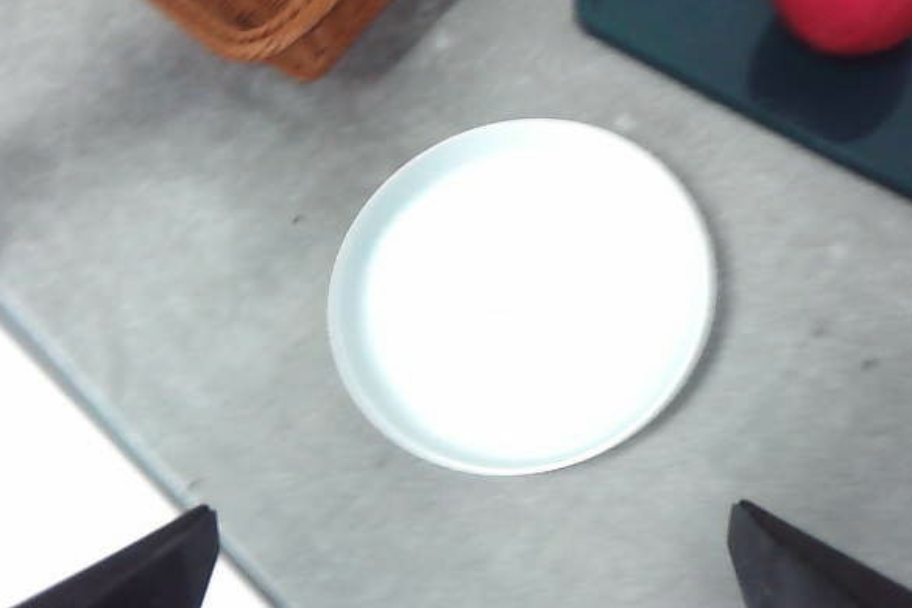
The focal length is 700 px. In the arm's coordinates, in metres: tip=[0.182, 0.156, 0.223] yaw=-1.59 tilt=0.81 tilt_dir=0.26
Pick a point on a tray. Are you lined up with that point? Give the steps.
Tray: at (774, 78)
Spot straight below the gripper: (601, 601)
Error right in the picture ≈ 0.104 m
Error up in the picture ≈ 0.248 m
Picture right, in the arm's axes = (cos(yaw), sin(yaw)) = (cos(-1.59), sin(-1.59)) = (-0.019, -1.000)
Picture up, in the arm's axes = (-sin(yaw), cos(yaw)) = (1.000, -0.019)
Move = error right * picture right + error up * picture up = 0.104 * (-0.019, -1.000) + 0.248 * (1.000, -0.019) = (0.246, -0.109) m
Target = tip + move = (0.182, 0.156) + (0.246, -0.109) = (0.428, 0.047) m
Length of the move = sqrt(0.246^2 + (-0.109)^2) = 0.269 m
Lined up (within 0.02 m)? 0.269 >= 0.02, so no
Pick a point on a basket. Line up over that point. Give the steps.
Basket: at (282, 17)
Spot straight below the gripper: (601, 601)
Error right in the picture ≈ -0.140 m
Error up in the picture ≈ 0.289 m
Picture right, in the arm's axes = (cos(yaw), sin(yaw)) = (cos(-1.59), sin(-1.59)) = (-0.019, -1.000)
Picture up, in the arm's axes = (-sin(yaw), cos(yaw)) = (1.000, -0.019)
Move = error right * picture right + error up * picture up = -0.140 * (-0.019, -1.000) + 0.289 * (1.000, -0.019) = (0.292, 0.135) m
Target = tip + move = (0.182, 0.156) + (0.292, 0.135) = (0.474, 0.291) m
Length of the move = sqrt(0.292^2 + 0.135^2) = 0.322 m
Lined up to begin with (within 0.02 m)? 0.322 >= 0.02, so no
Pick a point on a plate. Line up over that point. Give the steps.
Plate: at (521, 295)
Spot straight below the gripper: (601, 601)
Error right in the picture ≈ -0.029 m
Error up in the picture ≈ 0.145 m
Picture right, in the arm's axes = (cos(yaw), sin(yaw)) = (cos(-1.59), sin(-1.59)) = (-0.019, -1.000)
Picture up, in the arm's axes = (-sin(yaw), cos(yaw)) = (1.000, -0.019)
Move = error right * picture right + error up * picture up = -0.029 * (-0.019, -1.000) + 0.145 * (1.000, -0.019) = (0.146, 0.026) m
Target = tip + move = (0.182, 0.156) + (0.146, 0.026) = (0.328, 0.182) m
Length of the move = sqrt(0.146^2 + 0.026^2) = 0.148 m
Lined up to begin with (within 0.02 m)? 0.148 >= 0.02, so no
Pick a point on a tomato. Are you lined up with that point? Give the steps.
Tomato: at (856, 14)
Spot straight below the gripper: (601, 601)
Error right in the picture ≈ 0.134 m
Error up in the picture ≈ 0.244 m
Picture right, in the arm's axes = (cos(yaw), sin(yaw)) = (cos(-1.59), sin(-1.59)) = (-0.019, -1.000)
Picture up, in the arm's axes = (-sin(yaw), cos(yaw)) = (1.000, -0.019)
Move = error right * picture right + error up * picture up = 0.134 * (-0.019, -1.000) + 0.244 * (1.000, -0.019) = (0.241, -0.139) m
Target = tip + move = (0.182, 0.156) + (0.241, -0.139) = (0.423, 0.017) m
Length of the move = sqrt(0.241^2 + (-0.139)^2) = 0.278 m
Lined up (within 0.02 m)? 0.278 >= 0.02, so no
